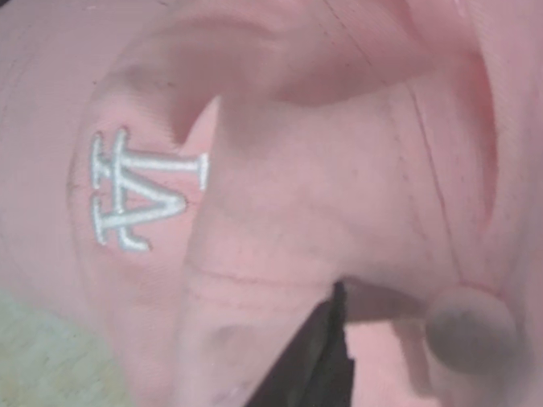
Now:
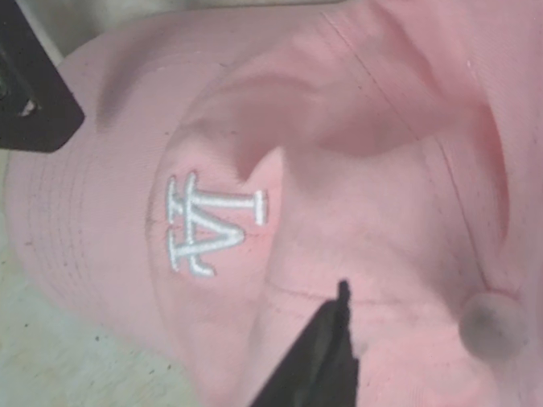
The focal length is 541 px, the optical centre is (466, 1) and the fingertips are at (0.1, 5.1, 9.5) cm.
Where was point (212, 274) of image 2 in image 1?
[147, 249]
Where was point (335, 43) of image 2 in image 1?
out of view
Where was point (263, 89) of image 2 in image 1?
[210, 33]
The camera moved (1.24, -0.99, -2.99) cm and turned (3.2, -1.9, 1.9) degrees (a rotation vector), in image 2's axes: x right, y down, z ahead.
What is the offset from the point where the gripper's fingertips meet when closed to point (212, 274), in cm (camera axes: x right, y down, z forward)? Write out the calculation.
Match in image 1: (147, 249)
Lens distortion: small, but non-square pixels can throw off triangulation
Depth ~ 16.7 cm
Right of the camera ~ -7.8 cm
Down from the camera ~ 7.8 cm
Offset = (right, down, depth) - fingertips = (-7.8, 7.8, 16.7) - (0.1, 5.1, 9.5) = (-7.9, 2.7, 7.2) cm
Between the fingers? no
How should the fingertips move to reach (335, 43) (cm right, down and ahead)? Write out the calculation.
Match in image 1: out of view, so can't triangulate
Depth ~ 18.4 cm
Right of the camera = (x - centre x) * depth / focal length = (335 - 466) * 18.4 / 541 = -4.5 cm
Down from the camera = (y - centre y) * depth / focal length = (43 - 1) * 18.4 / 541 = 1.4 cm
Offset = (right, down, depth) - fingertips = (-4.5, 1.4, 18.4) - (0.1, 5.1, 9.5) = (-4.6, -3.7, 8.9) cm
Between the fingers? no
